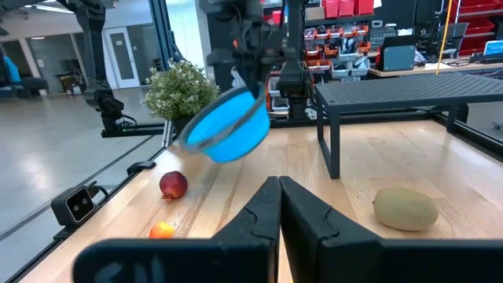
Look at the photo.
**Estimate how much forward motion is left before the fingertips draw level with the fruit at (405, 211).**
about 16.4cm

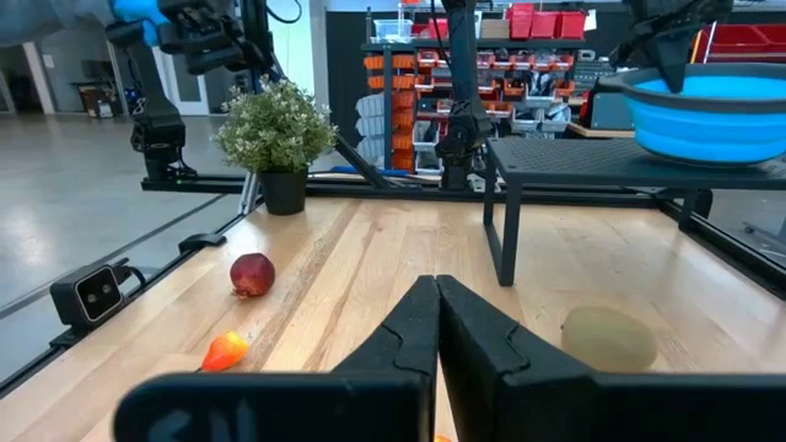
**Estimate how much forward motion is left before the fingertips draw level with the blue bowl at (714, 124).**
about 30.8cm

